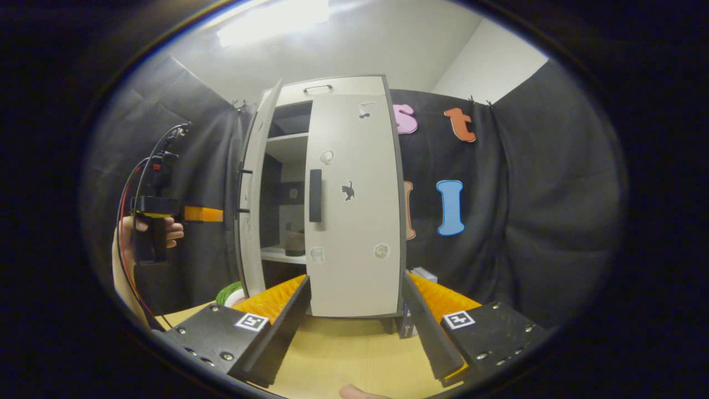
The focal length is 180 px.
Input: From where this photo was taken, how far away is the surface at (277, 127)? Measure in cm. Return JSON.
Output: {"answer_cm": 68.0}
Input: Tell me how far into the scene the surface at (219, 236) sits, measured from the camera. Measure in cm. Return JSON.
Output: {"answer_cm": 68.3}
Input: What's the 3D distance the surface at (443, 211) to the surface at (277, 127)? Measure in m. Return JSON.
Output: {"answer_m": 0.913}
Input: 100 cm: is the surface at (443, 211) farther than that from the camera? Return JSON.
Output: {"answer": false}
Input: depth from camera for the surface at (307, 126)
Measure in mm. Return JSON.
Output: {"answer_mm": 726}
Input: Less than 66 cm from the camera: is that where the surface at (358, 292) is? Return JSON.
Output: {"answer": true}
